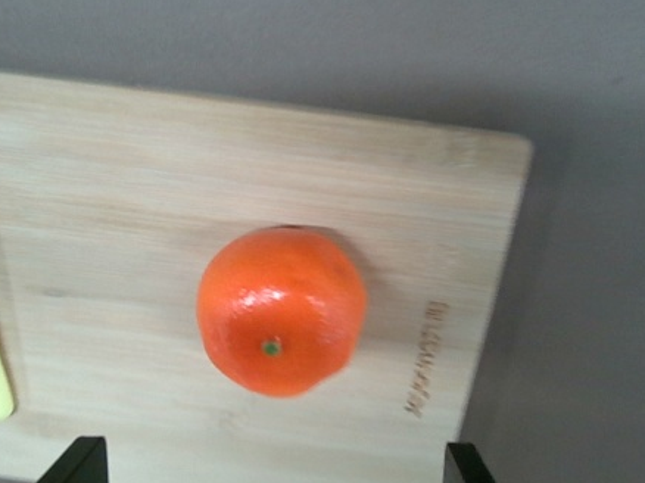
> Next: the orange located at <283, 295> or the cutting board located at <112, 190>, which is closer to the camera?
orange
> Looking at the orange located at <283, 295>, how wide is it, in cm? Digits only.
7.4
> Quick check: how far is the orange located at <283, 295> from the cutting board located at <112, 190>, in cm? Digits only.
10.5
